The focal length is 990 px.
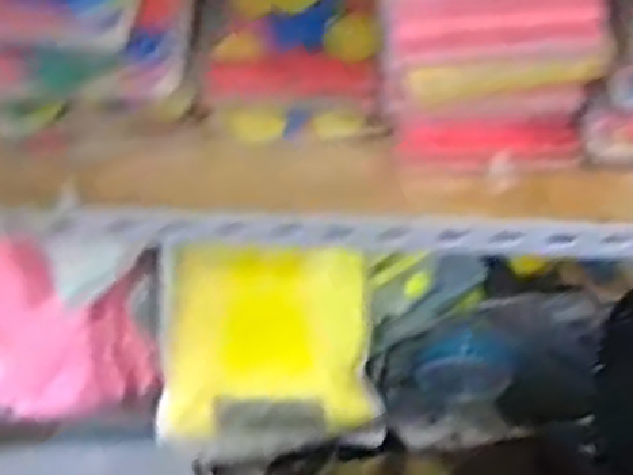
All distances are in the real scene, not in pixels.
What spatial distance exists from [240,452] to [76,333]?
0.159 meters

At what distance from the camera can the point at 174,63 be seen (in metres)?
0.449

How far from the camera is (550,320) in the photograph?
2.190ft

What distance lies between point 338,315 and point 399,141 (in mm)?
192

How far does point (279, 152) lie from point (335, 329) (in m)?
0.182

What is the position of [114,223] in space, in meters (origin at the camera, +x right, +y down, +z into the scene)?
(-0.088, -0.007, 0.467)

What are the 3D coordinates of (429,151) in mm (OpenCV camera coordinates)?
(55, -41, 464)

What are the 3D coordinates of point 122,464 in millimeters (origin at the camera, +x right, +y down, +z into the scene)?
(-167, 203, 936)

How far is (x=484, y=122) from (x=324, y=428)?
278 millimetres

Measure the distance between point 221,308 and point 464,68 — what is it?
0.941ft

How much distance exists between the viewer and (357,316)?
63.1cm

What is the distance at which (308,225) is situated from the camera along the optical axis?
1.491 feet

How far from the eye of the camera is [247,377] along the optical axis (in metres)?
0.640

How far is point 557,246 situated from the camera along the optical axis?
0.441 m

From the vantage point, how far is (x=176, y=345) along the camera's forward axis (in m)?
0.647

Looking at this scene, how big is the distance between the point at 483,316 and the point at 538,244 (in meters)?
0.227

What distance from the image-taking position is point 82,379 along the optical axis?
763 millimetres

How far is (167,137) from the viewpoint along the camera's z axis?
48.1 centimetres
